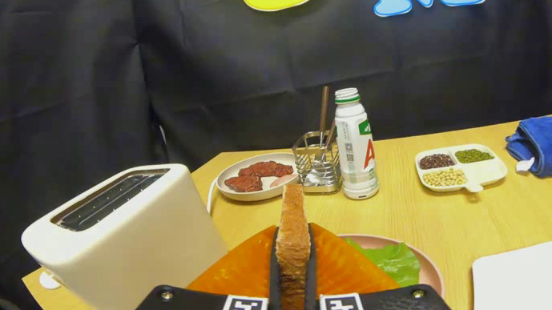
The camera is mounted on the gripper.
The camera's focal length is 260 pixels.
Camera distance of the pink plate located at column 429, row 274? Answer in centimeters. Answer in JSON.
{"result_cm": 19.2}
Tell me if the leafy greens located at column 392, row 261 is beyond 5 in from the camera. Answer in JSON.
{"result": true}
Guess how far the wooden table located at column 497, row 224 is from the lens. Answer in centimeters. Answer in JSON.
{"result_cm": 23.0}
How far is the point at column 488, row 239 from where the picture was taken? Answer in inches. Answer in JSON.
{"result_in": 8.6}
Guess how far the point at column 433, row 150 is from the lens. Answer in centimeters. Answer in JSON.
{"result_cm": 45.2}
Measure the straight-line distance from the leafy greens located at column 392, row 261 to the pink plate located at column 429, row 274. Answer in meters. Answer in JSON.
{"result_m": 0.041}
